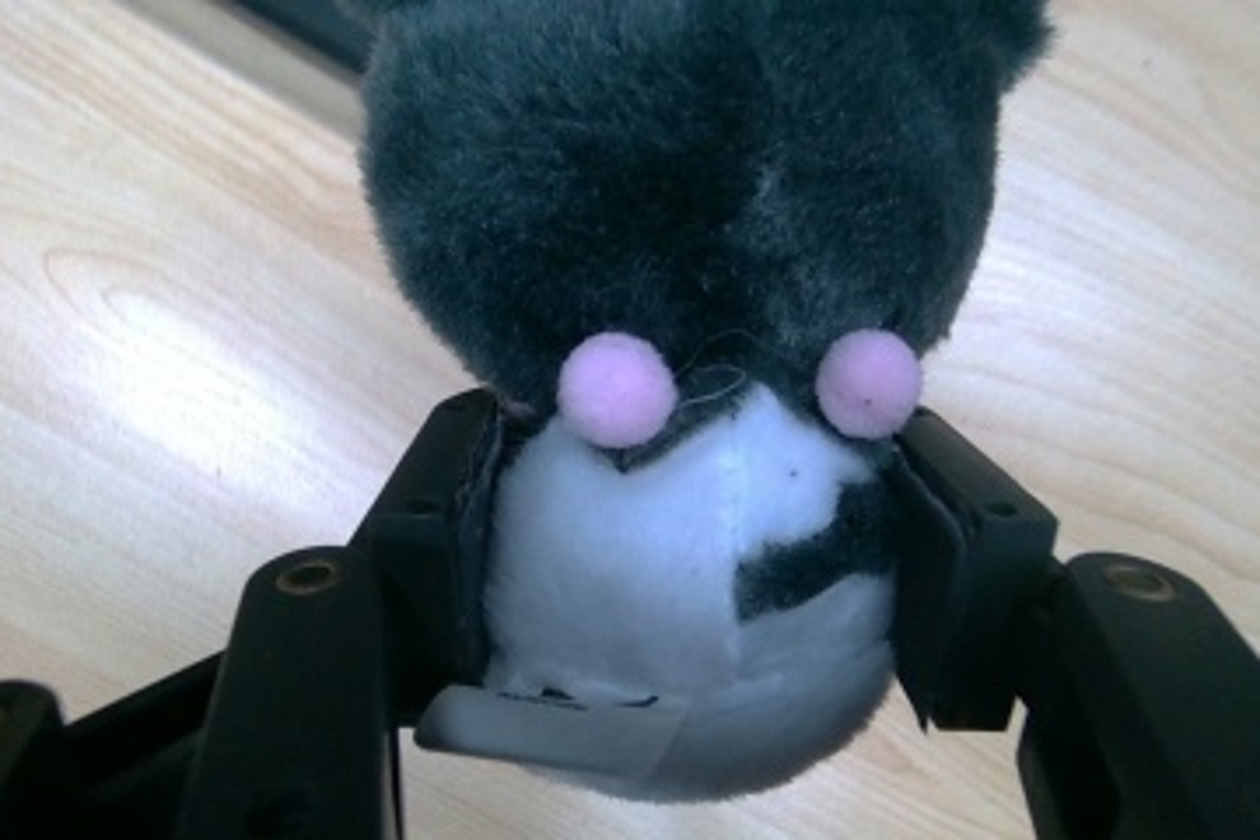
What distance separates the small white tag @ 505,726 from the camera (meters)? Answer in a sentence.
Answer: Along the camera's viewing axis, the small white tag @ 505,726 is 0.07 meters out.
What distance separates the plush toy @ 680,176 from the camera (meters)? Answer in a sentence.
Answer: Along the camera's viewing axis, the plush toy @ 680,176 is 0.07 meters out.
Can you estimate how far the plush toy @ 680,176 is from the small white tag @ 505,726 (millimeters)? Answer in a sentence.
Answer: The segment joining the small white tag @ 505,726 and the plush toy @ 680,176 has a length of 55 millimeters.
